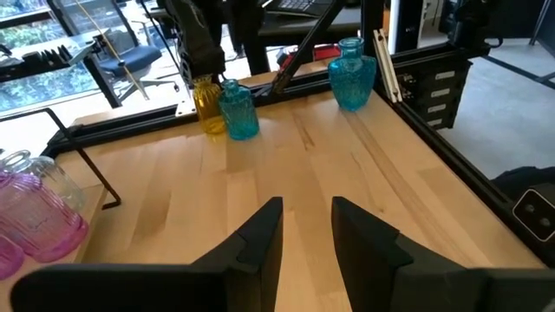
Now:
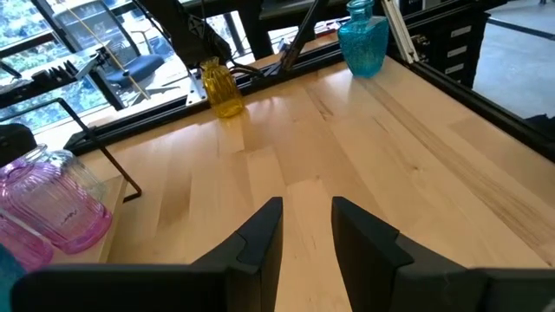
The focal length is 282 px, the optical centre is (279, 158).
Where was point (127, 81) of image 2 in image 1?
[121, 70]
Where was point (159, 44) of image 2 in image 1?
[158, 35]
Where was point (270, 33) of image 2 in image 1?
[267, 48]
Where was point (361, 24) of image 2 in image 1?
[350, 62]
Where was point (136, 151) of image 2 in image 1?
[121, 156]
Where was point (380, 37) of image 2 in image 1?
[367, 76]
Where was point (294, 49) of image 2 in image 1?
[286, 75]
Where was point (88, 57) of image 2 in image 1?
[84, 44]
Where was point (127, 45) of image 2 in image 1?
[125, 30]
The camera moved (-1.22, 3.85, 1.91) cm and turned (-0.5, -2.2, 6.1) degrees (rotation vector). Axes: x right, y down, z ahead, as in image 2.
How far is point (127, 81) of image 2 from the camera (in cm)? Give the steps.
In image 1: (121, 70)
Lens distortion: small
With the camera's turn undone = (121, 70) rotated by (0.5, 2.2, -6.1) degrees = (126, 86)
Disparity in y = 86 − 81 = 5 px, too small to triangulate
Depth ≈ 221.8 cm
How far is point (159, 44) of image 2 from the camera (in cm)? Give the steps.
In image 1: (158, 35)
Lens distortion: small
With the camera's turn undone = (158, 35) rotated by (0.5, 2.2, -6.1) degrees = (158, 47)
Disparity in y = 47 − 44 = 3 px, too small to triangulate
Depth ≈ 287.3 cm
